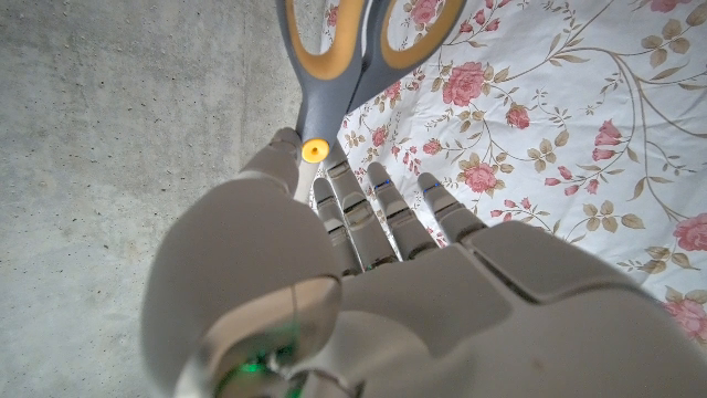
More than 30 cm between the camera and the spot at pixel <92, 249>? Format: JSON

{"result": true}

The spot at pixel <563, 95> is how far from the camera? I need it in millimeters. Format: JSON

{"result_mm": 414}

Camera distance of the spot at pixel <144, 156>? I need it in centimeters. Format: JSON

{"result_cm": 65.5}

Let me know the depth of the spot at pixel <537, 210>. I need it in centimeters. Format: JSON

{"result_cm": 46.0}

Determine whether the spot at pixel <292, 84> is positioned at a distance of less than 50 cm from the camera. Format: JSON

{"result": false}

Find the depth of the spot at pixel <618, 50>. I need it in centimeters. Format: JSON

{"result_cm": 36.3}

